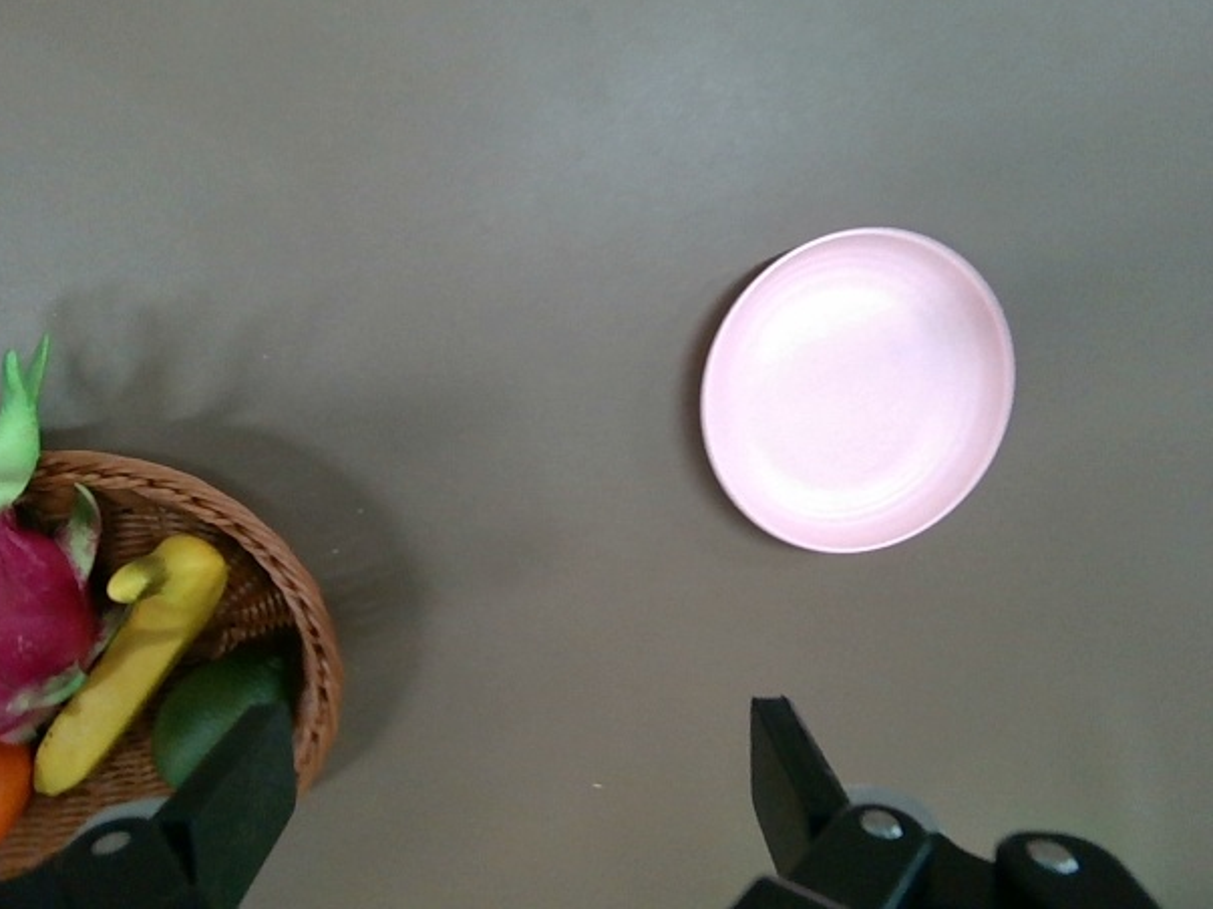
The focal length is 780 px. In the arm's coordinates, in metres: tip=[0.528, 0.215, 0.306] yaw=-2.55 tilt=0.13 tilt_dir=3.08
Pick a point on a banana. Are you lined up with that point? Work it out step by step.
Banana: at (133, 648)
Where the gripper would land: (497, 432)
Error right in the picture: about -0.196 m
Error up in the picture: about -0.098 m
Picture right, in the arm's axes = (cos(yaw), sin(yaw)) = (cos(-2.55), sin(-2.55)) = (-0.830, -0.558)
Picture up, in the arm's axes = (-sin(yaw), cos(yaw)) = (0.558, -0.830)
Move = error right * picture right + error up * picture up = -0.196 * (-0.830, -0.558) + (-0.098) * (0.558, -0.830) = (0.108, 0.191) m
Goal = tip + move = (0.528, 0.215) + (0.108, 0.191) = (0.636, 0.406) m
Length of the move = sqrt(0.108^2 + 0.191^2) = 0.219 m
Lined up (within 0.02 m)? 0.219 >= 0.02, so no
